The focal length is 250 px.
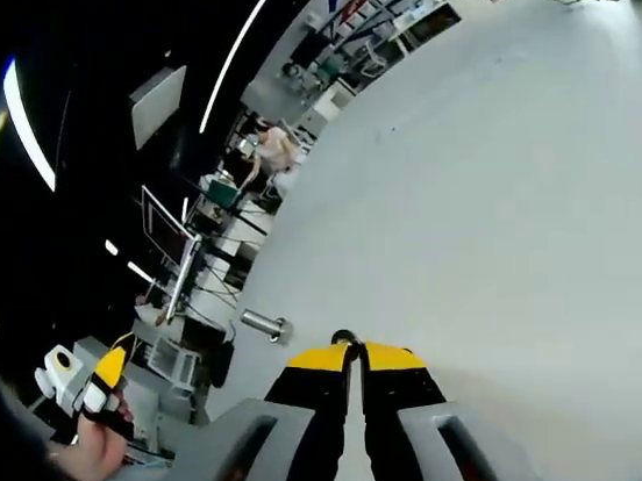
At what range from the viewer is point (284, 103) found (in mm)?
5609

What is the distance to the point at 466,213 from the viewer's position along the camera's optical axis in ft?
0.556

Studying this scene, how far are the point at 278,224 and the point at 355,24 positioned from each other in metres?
5.462

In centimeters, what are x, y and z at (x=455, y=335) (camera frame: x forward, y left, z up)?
(12.9, -8.2, -6.1)

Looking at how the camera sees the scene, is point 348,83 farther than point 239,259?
Yes

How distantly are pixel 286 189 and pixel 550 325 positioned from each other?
7.011 ft

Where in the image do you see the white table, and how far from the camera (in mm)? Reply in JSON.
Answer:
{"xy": [515, 214], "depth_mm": 129}

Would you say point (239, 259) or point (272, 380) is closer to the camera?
point (272, 380)

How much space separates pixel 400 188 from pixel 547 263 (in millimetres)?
191

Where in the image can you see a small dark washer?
(344, 336)

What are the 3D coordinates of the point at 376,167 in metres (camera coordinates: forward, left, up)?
(0.354, -0.082, 0.110)

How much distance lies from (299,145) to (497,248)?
2426 mm

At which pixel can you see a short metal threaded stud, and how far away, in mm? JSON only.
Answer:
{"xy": [264, 325], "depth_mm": 284}

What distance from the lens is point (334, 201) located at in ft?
1.371

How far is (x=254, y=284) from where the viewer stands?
1.848 ft

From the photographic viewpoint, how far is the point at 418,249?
0.198 metres

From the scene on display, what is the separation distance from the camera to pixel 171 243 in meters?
0.751

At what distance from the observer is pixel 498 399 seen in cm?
8.3

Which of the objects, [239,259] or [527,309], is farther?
[239,259]

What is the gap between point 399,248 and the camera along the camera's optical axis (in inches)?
8.62
